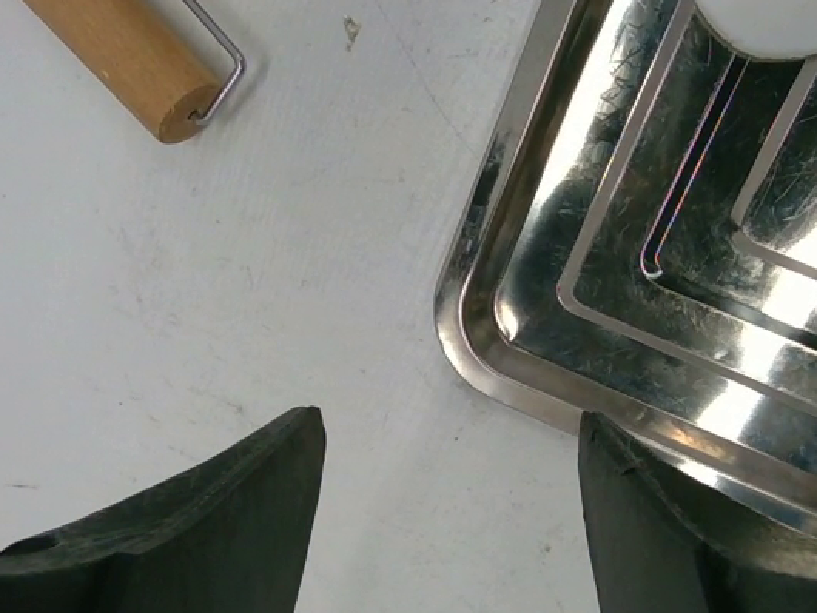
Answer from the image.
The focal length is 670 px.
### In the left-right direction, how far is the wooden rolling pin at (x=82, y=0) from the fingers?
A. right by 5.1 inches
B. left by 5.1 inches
B

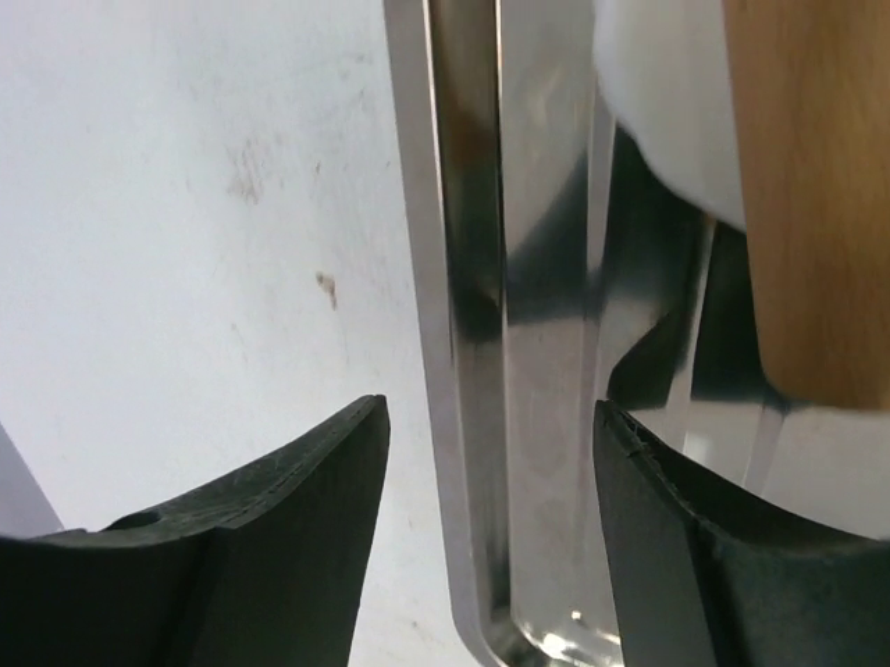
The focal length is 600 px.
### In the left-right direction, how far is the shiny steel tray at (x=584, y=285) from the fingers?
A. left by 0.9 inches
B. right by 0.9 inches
B

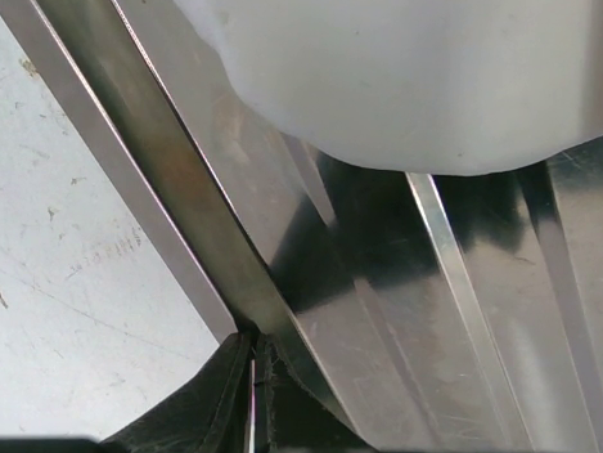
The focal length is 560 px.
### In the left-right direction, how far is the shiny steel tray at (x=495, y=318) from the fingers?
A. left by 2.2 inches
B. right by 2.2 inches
B

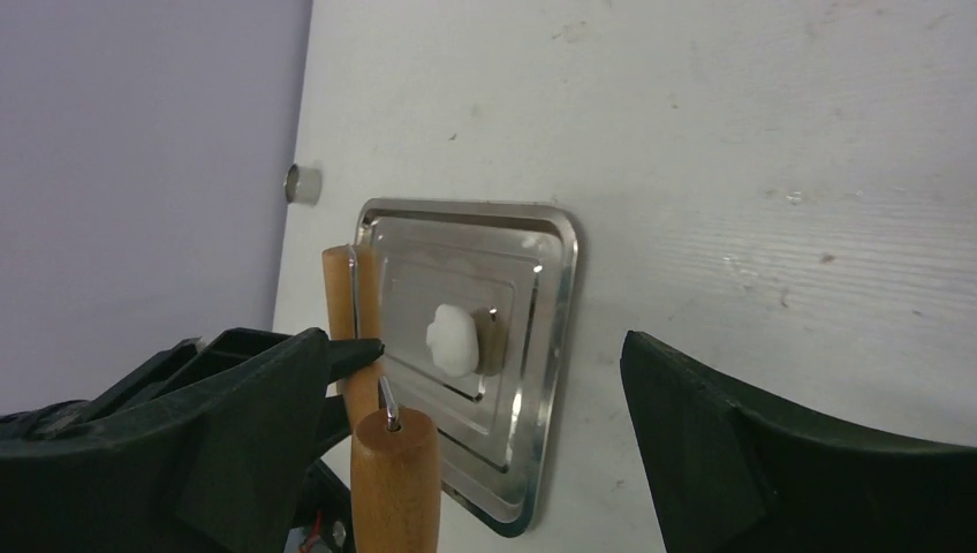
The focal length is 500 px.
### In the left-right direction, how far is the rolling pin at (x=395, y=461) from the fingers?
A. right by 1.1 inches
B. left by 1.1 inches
B

